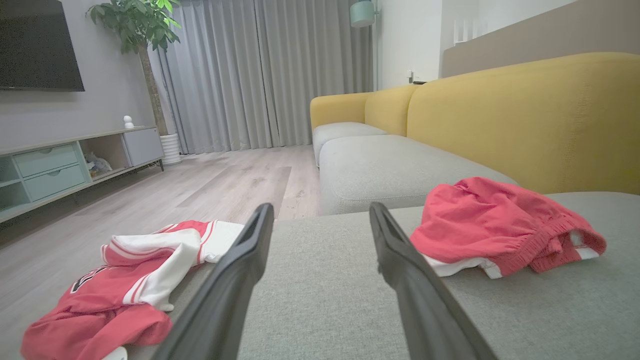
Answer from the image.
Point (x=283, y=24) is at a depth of 3.3 metres.
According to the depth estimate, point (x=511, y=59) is 1.1 metres from the camera.
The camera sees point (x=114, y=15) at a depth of 2.3 metres.
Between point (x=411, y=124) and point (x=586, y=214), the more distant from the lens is point (x=411, y=124).
